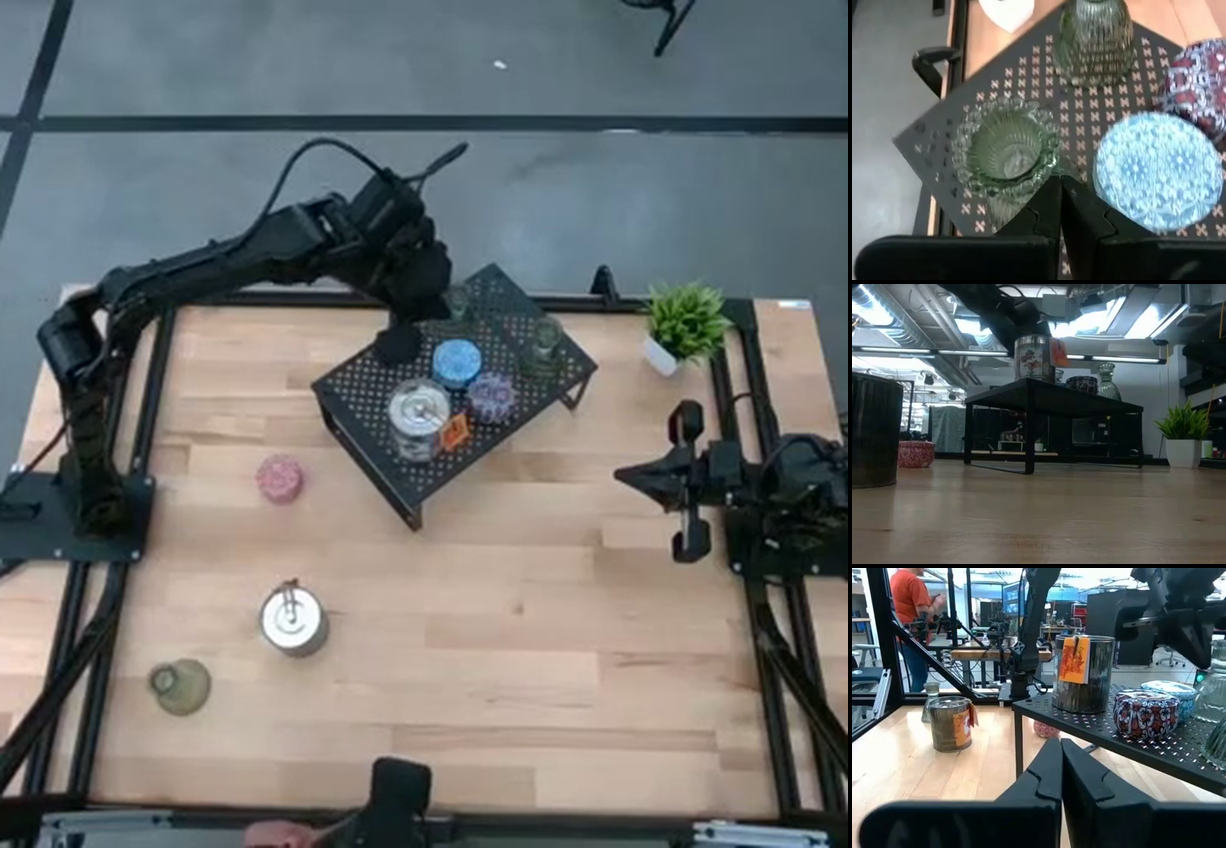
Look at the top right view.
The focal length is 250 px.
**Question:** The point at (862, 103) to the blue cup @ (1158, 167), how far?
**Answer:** approx. 175.6 cm

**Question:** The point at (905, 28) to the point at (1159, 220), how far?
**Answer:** approx. 200.5 cm

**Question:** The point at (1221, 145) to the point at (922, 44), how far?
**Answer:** approx. 180.9 cm

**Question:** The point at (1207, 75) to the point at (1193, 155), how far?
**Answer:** approx. 4.9 cm

